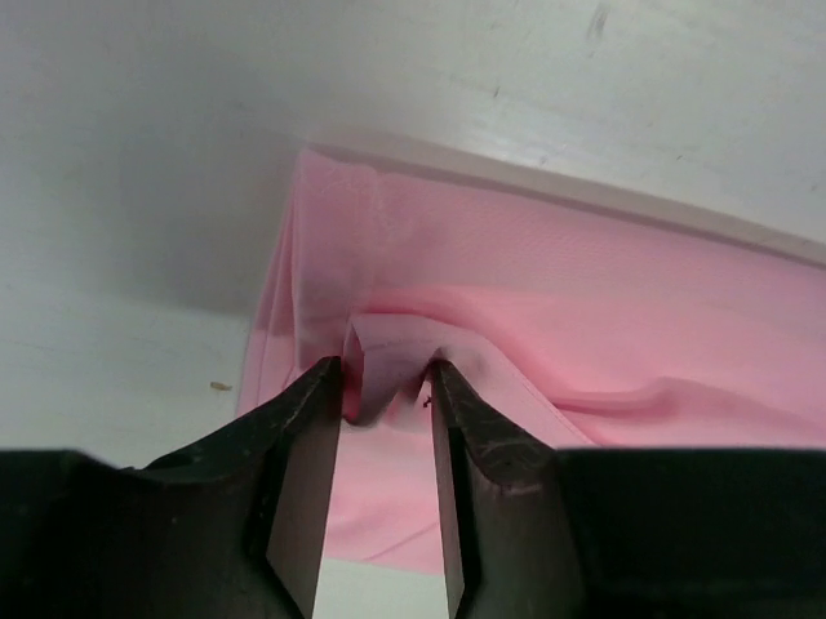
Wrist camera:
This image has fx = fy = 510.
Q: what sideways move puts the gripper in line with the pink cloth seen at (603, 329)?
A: 7.0 cm to the right
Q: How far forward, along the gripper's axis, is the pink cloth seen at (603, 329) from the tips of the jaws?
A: approx. 1.9 cm
